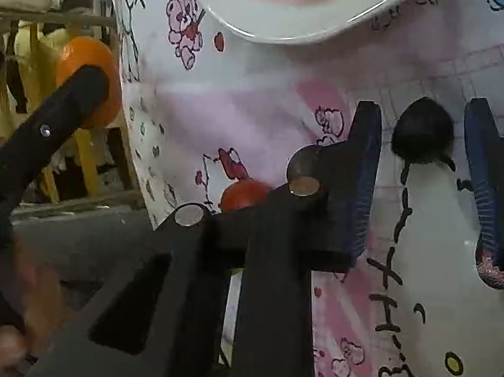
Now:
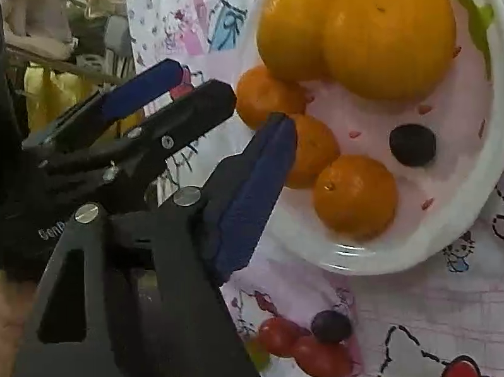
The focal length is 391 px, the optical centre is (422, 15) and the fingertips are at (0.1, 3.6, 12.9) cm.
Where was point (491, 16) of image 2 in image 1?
out of view
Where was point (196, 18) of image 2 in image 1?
out of view
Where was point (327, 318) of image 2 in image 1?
[310, 160]
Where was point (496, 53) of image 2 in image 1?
out of view
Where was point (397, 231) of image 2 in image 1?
out of view
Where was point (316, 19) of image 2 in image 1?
out of view
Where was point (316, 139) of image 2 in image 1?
out of view
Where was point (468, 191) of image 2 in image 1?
out of view
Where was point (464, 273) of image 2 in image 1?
out of view
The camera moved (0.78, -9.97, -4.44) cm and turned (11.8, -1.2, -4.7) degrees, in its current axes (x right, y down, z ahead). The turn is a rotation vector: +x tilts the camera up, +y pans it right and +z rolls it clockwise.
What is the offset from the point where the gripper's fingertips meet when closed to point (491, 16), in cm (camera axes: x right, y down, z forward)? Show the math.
In image 1: out of view, so can't triangulate
Estimated depth ≈ 16.9 cm
Right of the camera = (x − centre x) × depth / focal length = (491 − 422) × 16.9 / 391 = 3.0 cm
Down from the camera = (y − centre y) × depth / focal length = (16 − 15) × 16.9 / 391 = 0.0 cm
Offset = (right, down, depth) − fingertips = (3.0, 0.0, 16.9) − (0.1, 3.6, 12.9) = (2.9, -3.6, 4.0) cm
Between the fingers? no
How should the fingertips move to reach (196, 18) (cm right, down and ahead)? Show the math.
In image 1: out of view, so can't triangulate
Estimated depth ≈ 30.3 cm
Right of the camera ≈ -19.9 cm
Down from the camera ≈ 0.3 cm
Offset = (right, down, depth) − fingertips = (-19.9, 0.3, 30.3) − (0.1, 3.6, 12.9) = (-20.0, -3.3, 17.4) cm
Between the fingers? no
